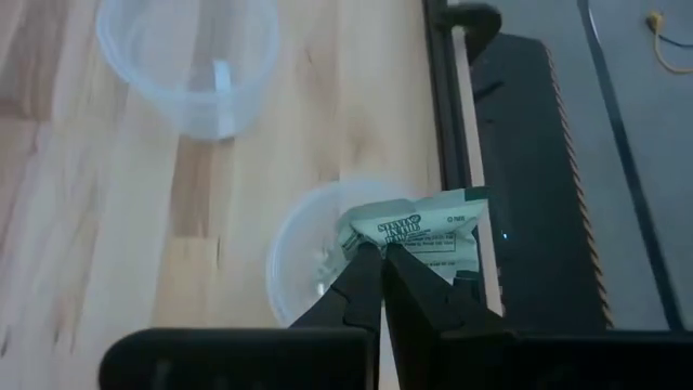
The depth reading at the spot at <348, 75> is 34cm.
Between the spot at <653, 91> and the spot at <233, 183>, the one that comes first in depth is the spot at <233, 183>.
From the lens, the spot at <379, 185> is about 31cm away.
